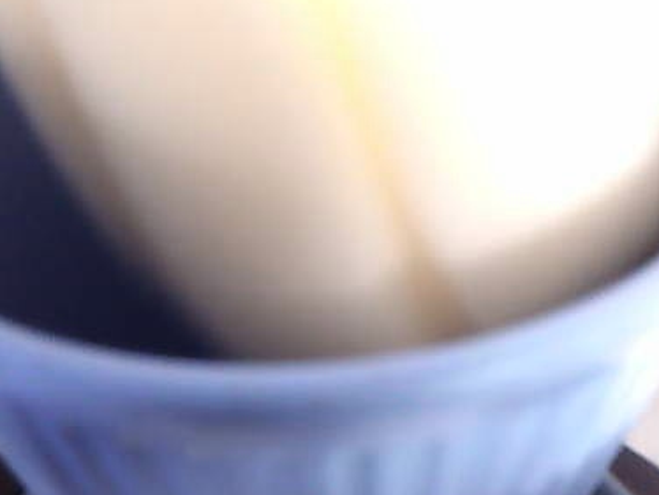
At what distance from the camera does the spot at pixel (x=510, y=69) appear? 9.5 centimeters
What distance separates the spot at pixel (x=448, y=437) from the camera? 6.0 centimeters
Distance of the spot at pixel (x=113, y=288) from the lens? 11.2 centimeters
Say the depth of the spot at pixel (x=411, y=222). 9.8 centimeters
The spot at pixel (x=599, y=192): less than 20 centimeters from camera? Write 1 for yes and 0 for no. 1
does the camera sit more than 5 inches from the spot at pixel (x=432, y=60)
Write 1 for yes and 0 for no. 0
